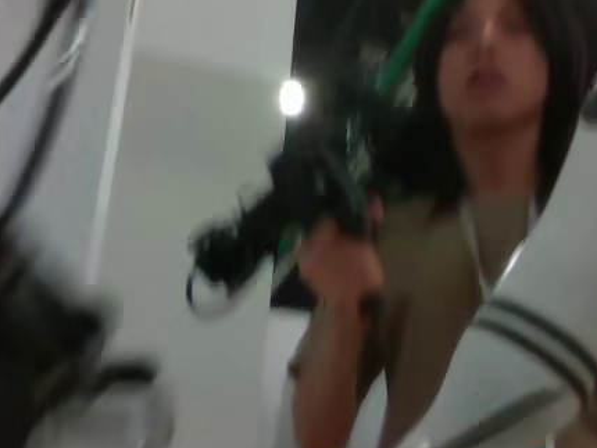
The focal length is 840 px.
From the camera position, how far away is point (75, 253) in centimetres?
77.9

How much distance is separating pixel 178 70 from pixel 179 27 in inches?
4.95

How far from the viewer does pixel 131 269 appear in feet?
6.309

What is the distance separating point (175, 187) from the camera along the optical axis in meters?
2.019

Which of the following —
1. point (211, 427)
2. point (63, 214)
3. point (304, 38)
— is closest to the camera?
point (63, 214)

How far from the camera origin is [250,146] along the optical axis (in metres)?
2.102

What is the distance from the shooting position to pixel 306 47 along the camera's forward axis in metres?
5.674

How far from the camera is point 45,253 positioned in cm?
77.3

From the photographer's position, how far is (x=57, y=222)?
0.785m

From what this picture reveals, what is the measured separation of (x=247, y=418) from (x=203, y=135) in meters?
0.697

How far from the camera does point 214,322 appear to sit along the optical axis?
1917 millimetres

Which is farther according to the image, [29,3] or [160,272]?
[160,272]

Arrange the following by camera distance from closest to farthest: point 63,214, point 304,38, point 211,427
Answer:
point 63,214 < point 211,427 < point 304,38

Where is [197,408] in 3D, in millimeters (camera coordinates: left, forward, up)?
(218, 1836, -401)

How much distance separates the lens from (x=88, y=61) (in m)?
0.851

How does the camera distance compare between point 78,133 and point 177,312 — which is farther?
point 177,312

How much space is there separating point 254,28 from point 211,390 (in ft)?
3.136

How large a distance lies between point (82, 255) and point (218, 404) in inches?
44.67

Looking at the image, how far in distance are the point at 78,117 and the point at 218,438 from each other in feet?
3.769

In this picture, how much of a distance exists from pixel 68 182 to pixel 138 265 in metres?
1.147

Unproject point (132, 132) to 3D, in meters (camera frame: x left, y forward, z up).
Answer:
(0.401, 2.043, 0.222)

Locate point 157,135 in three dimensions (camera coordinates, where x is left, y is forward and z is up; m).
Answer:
(0.343, 2.054, 0.217)

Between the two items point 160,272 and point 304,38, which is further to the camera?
point 304,38
